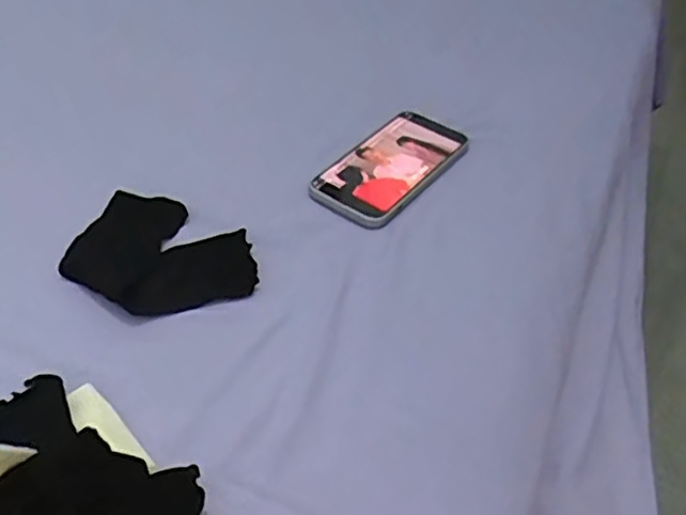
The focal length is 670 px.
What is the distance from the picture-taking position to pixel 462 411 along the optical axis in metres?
0.460

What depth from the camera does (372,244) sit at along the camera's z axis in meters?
0.538

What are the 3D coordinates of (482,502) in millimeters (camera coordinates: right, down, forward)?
(90, 158, 434)

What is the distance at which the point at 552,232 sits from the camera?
0.564 m

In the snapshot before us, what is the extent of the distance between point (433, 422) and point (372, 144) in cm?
28.5

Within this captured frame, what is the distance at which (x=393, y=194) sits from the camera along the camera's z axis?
1.907 ft

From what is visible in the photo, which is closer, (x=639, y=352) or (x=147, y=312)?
(x=147, y=312)

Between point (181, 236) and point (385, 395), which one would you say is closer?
point (385, 395)

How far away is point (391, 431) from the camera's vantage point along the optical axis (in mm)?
421

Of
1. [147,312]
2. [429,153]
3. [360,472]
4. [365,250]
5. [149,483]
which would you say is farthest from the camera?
[429,153]

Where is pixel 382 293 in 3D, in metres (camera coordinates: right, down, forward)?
(0.029, 0.026, 0.495)

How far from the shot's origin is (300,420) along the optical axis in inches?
16.24

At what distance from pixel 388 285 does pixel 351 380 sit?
9.1cm

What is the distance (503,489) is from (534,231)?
213 millimetres

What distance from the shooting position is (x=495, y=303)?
1.684 ft

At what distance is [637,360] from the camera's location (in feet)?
2.001

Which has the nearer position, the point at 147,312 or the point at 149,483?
the point at 149,483

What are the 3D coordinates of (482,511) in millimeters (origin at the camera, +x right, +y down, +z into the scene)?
(89, 161, 428)

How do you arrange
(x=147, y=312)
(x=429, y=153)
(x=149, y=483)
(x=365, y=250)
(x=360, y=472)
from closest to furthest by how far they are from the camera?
(x=149, y=483) → (x=360, y=472) → (x=147, y=312) → (x=365, y=250) → (x=429, y=153)

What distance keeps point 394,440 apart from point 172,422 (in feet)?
0.453

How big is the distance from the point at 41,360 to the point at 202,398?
11.3cm

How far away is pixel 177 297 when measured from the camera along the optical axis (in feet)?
1.605
